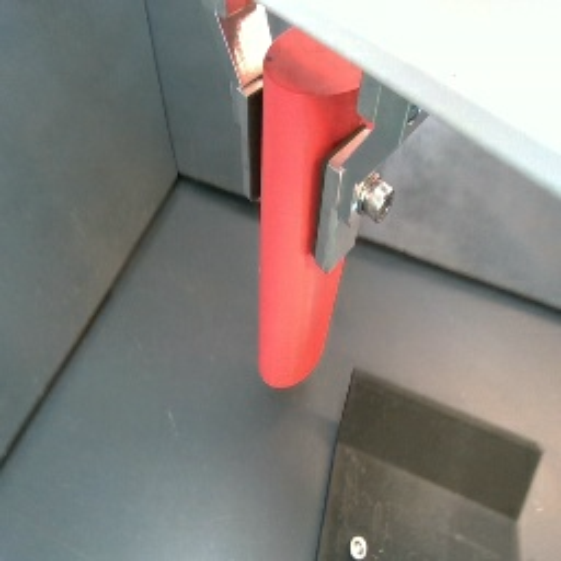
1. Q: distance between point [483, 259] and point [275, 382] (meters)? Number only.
0.211
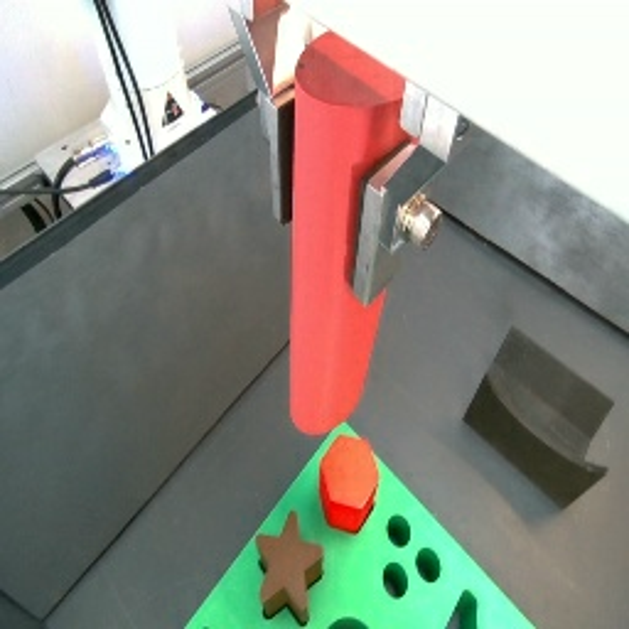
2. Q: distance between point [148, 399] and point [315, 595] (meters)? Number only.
0.225
